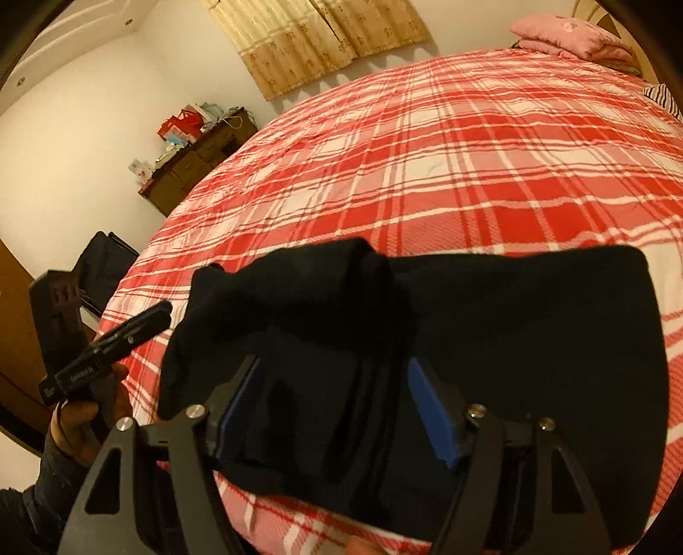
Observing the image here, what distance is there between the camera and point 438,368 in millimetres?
114

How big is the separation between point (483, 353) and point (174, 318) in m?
0.339

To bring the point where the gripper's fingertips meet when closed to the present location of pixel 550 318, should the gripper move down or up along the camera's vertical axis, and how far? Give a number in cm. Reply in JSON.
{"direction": "up", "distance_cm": 2.4}

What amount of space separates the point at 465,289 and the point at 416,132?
0.883ft

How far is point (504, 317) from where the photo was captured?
108 millimetres

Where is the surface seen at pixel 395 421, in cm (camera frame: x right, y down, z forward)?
(3.0, 6.2, 11.2)

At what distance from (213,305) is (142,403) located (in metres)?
0.259

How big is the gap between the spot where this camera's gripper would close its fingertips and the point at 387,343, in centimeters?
2.9

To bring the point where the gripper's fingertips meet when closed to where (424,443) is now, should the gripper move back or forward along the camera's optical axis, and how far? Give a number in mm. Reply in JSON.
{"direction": "back", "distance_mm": 31}

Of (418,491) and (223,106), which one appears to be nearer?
(418,491)

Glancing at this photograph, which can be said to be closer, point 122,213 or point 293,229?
point 293,229

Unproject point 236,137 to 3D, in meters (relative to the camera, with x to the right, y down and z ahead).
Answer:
(-0.917, -1.458, 2.036)

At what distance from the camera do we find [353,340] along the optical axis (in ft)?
0.420

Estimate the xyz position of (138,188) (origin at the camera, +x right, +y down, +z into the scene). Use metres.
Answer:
(-1.744, -0.931, 1.720)

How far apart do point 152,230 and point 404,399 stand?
8.196ft

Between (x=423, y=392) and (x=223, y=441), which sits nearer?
(x=223, y=441)

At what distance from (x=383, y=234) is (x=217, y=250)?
0.833 ft

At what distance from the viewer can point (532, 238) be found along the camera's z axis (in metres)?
0.129

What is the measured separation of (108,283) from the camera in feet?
4.621

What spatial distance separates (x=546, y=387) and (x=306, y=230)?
0.241 metres

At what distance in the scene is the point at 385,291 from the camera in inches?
5.04

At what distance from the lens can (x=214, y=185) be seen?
0.632 m

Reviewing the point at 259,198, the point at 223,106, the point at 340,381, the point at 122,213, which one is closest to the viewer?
the point at 340,381

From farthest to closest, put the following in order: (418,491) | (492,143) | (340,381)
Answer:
(492,143)
(340,381)
(418,491)

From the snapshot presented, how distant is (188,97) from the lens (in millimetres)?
1969

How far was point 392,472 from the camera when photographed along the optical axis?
97 millimetres

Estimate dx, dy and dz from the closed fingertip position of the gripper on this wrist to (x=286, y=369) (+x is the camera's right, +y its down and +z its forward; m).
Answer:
(-0.026, 0.005, 0.006)
